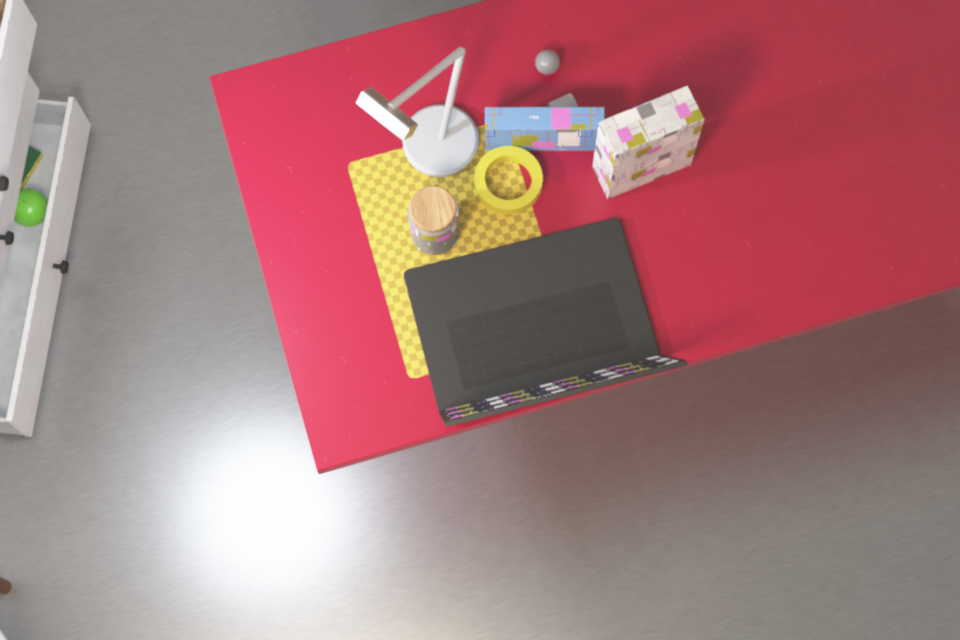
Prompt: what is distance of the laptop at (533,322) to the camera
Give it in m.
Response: 2.67 m

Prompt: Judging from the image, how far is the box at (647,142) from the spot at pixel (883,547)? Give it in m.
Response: 1.17 m

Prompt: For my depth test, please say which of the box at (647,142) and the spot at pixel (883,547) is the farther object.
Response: the spot at pixel (883,547)

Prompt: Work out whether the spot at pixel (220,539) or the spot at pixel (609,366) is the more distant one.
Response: the spot at pixel (220,539)

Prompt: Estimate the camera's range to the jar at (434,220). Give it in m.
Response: 2.60 m

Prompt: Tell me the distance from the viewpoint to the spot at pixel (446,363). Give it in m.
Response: 2.65 m

